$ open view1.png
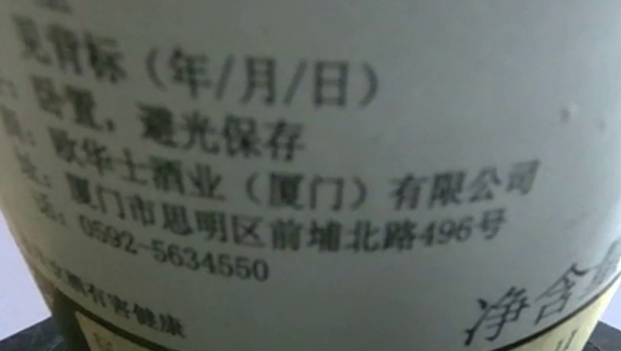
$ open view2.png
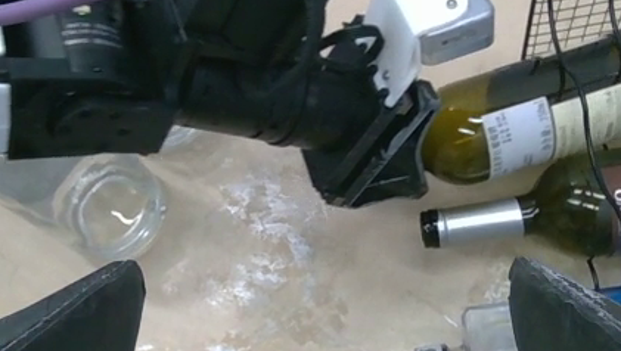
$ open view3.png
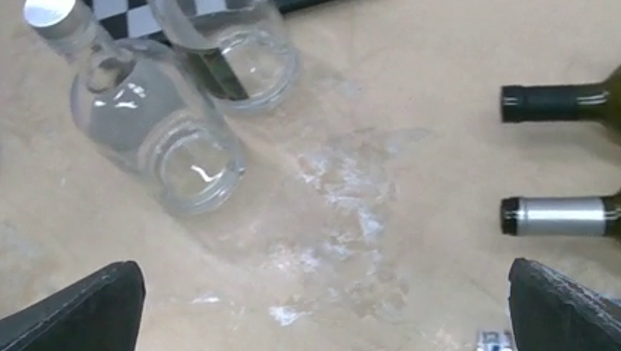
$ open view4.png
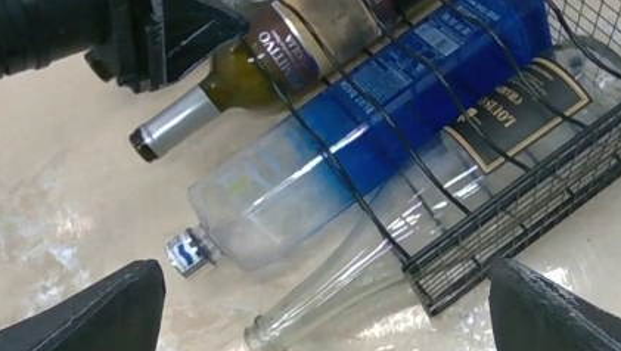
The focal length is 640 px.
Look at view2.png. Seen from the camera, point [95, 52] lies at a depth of two hundred eighty-eight millimetres.
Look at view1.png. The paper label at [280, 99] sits forty-three millimetres from the camera.
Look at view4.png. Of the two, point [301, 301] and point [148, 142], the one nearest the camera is point [301, 301].
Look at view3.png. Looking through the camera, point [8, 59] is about six hundred ninety-five millimetres away.
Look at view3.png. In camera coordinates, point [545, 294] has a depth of one hundred fourteen millimetres.
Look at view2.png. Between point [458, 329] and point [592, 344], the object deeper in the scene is point [458, 329].
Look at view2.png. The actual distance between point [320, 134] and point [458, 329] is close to one hundred ninety-eight millimetres.
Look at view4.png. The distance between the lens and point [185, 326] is five hundred millimetres.
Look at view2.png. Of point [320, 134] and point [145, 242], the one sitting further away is point [145, 242].
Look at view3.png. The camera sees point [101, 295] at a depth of one hundred thirty-two millimetres.
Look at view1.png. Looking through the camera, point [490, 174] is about forty-eight millimetres away.
